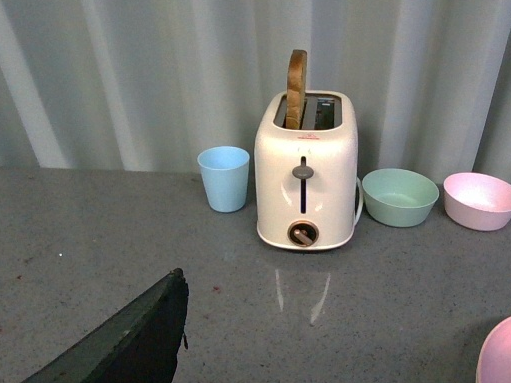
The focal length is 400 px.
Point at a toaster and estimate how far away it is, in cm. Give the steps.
Location: (307, 183)
Edge pixels: (255, 172), (356, 168)
Size in pixels = √((356 - 255)² + (172 - 168)²) = 101 px
True size ≈ 12.5 cm
Depth = focal length · true size / size in pixels = 400 · 12.5 / 101 = 49.5 cm
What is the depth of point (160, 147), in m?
0.732
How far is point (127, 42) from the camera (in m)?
0.615
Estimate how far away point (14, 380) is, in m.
0.373
